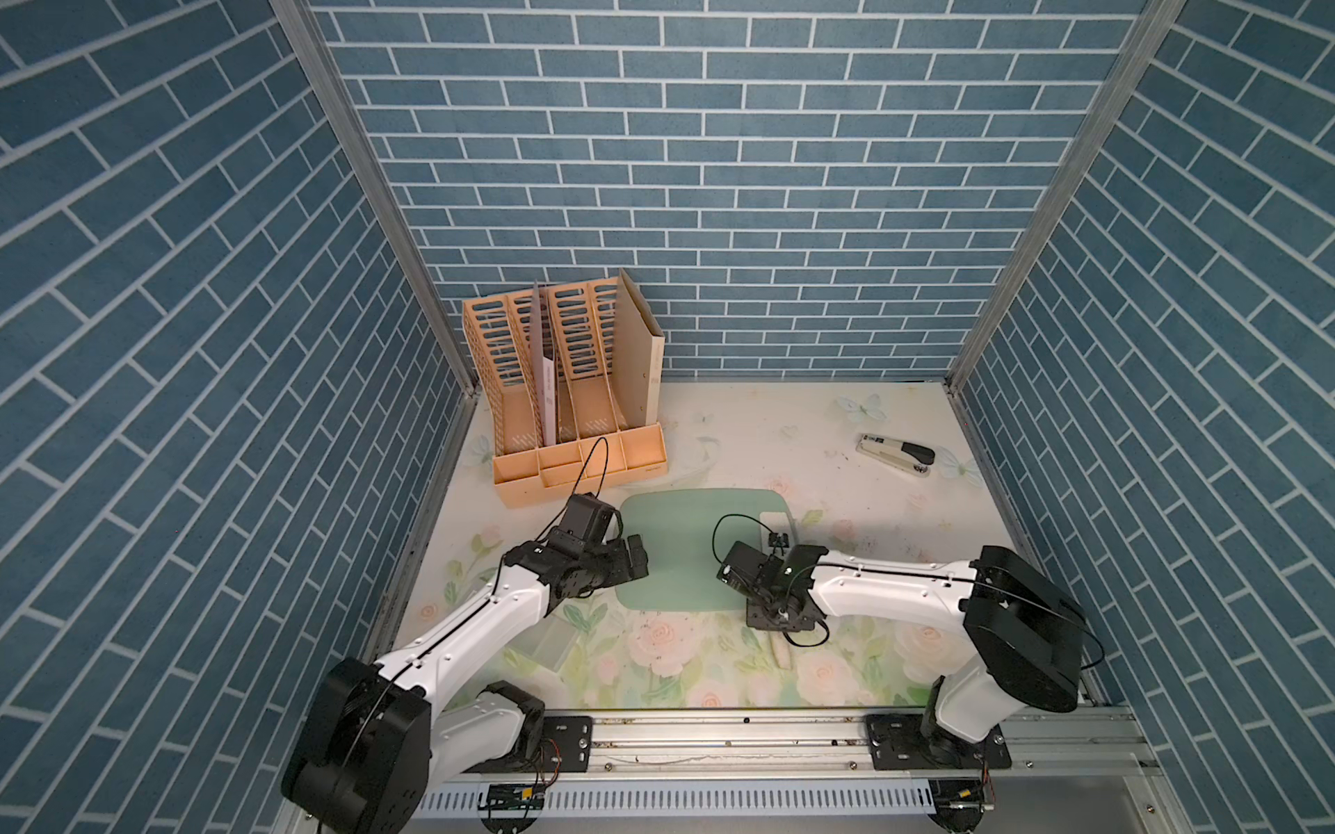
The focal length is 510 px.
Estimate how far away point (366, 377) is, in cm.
88.6
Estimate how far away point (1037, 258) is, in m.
0.99
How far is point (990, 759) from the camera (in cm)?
73.8
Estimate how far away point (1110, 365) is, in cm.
81.7
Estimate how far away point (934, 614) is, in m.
0.50
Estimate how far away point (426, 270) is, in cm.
103.4
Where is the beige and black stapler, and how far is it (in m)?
(914, 459), 1.051 m
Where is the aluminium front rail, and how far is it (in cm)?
(1121, 745), 78.7 cm
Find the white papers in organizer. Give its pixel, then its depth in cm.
(544, 369), 86.1 cm
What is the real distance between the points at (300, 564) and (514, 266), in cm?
63.3
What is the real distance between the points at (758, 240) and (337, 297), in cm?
73.3
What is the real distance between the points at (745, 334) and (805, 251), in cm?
23.2
